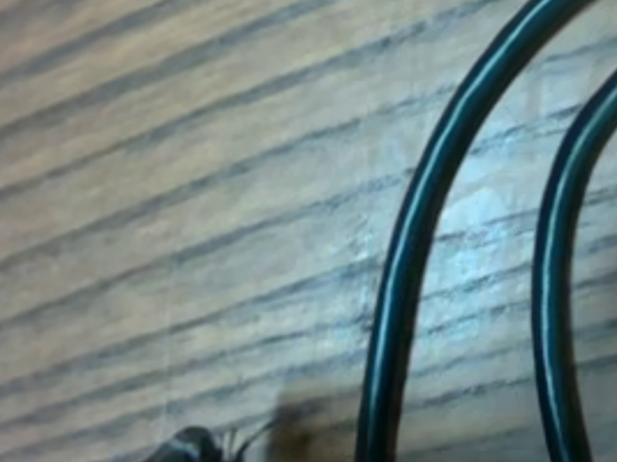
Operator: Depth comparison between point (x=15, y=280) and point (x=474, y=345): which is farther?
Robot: Point (x=15, y=280) is the farther one.
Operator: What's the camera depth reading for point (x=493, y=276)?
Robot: 4.0 inches.
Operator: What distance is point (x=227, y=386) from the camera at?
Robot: Close to 4.7 inches.
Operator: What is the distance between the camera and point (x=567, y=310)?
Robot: 3.9 inches from the camera.
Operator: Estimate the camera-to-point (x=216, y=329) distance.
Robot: The depth is 4.7 inches.
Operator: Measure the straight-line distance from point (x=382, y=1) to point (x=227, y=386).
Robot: Straight line: 2.5 inches.
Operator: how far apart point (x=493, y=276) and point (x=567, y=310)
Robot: Somewhere around 0.4 inches.
